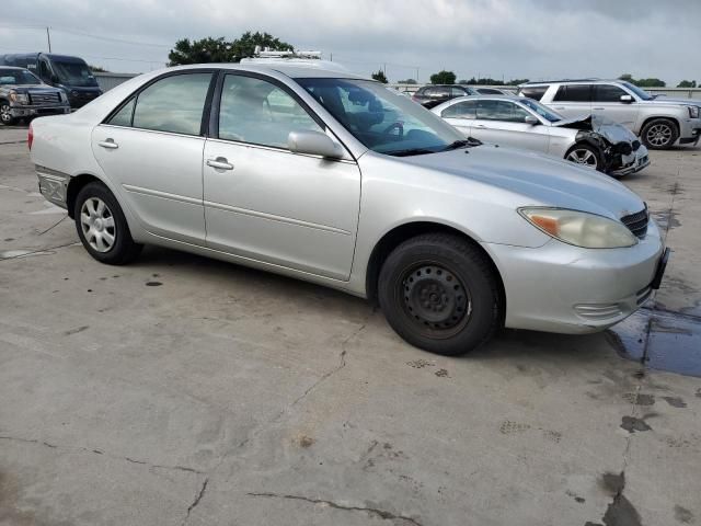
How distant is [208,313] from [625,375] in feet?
8.39

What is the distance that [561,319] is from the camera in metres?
3.25

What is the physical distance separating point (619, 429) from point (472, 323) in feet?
2.87

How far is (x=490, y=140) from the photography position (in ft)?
35.2

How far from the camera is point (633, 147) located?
1025 cm

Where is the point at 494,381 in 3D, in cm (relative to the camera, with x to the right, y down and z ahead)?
(76, 63, 332)

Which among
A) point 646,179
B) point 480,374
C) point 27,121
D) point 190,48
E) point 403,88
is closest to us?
point 480,374

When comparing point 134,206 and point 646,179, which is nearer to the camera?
point 134,206

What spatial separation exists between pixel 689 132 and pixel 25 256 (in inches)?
560

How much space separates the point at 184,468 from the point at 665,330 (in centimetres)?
317

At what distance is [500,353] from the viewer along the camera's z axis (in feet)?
12.0

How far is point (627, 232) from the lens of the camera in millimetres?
3330

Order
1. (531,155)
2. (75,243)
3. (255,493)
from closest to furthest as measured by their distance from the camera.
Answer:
(255,493), (531,155), (75,243)

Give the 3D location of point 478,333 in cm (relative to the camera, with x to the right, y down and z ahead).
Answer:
(69, 38, 337)

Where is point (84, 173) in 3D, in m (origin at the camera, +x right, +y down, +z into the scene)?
(-2.05, -0.69, 4.83)

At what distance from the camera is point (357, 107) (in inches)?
162

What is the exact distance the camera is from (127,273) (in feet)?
16.0

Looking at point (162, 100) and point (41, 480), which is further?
point (162, 100)

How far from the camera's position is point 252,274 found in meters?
4.93

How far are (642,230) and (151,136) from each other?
330cm

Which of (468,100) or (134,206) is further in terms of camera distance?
(468,100)

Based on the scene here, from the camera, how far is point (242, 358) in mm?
3490

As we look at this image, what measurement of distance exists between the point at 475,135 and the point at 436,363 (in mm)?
8086
